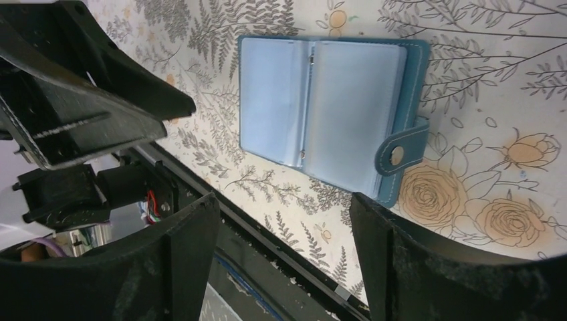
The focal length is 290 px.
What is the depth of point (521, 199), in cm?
14.5
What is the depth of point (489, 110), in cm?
14.6
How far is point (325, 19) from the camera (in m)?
0.196
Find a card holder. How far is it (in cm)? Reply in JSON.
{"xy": [331, 89], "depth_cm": 19.4}
